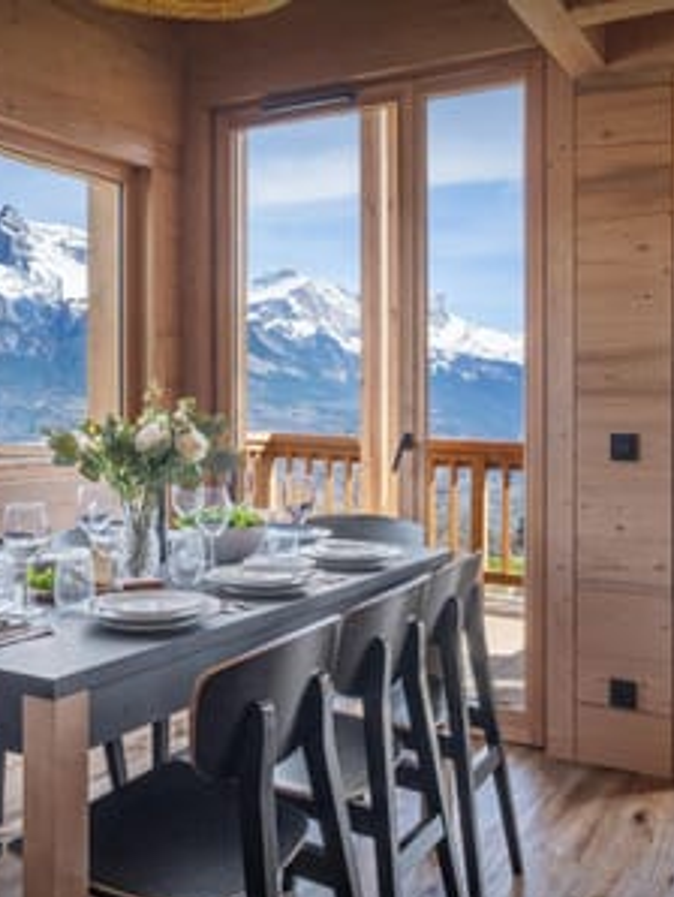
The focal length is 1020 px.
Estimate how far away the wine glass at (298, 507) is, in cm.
485.9
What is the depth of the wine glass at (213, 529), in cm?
256.6
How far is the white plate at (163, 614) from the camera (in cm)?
190.8
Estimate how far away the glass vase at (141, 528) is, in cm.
241.0
